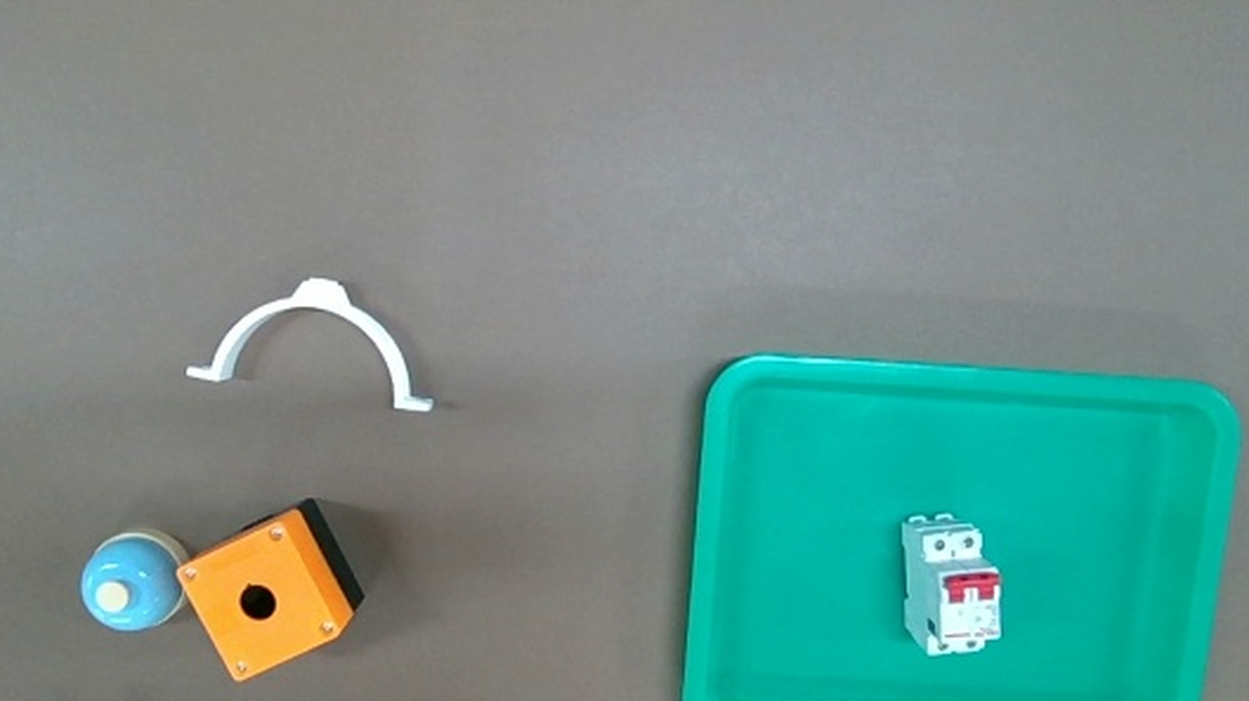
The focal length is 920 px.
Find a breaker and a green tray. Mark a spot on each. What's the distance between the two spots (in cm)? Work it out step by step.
Breaker: at (952, 605), depth: about 52.5 cm
Green tray: at (1094, 480), depth: about 58.4 cm
Difference in the image plane: about 13.3 cm
Depth difference = 58.4 - 52.5 = 5.9 cm
Straight-line distance = sqrt(difference in the image plane^2 + depth difference^2) = sqrt(13.3^2 + 5.9^2) = 14.5 cm
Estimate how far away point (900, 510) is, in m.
0.59
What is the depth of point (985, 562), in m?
0.54
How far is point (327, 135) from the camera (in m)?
0.56
